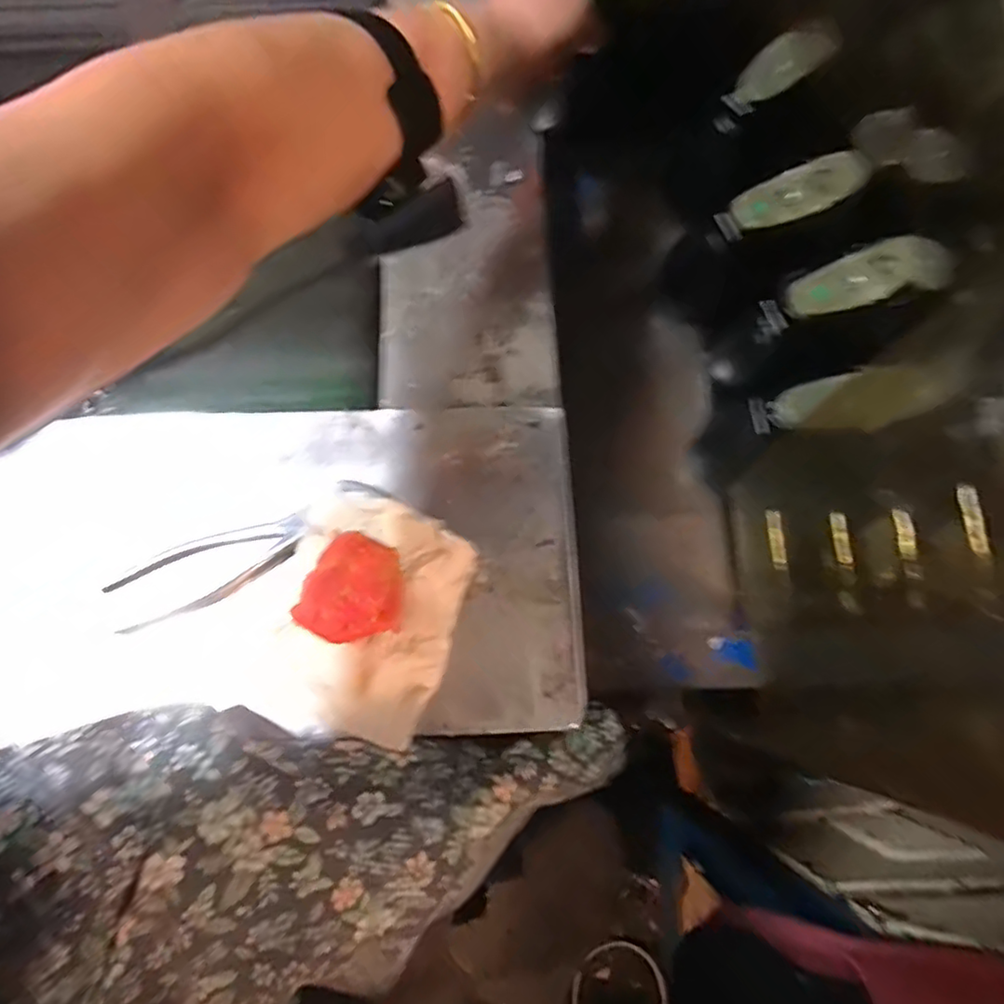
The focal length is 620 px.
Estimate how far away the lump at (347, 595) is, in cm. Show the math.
Edge pixels: (291, 609), (402, 608)
Actual size ≈ 7.0 cm
Apparent size = √((402 − 291)² + (609 − 608)²) = 111 px
Distance from the camera = focal length × actual size / apparent size = 620 × 7.0 / 111 = 39.1 cm
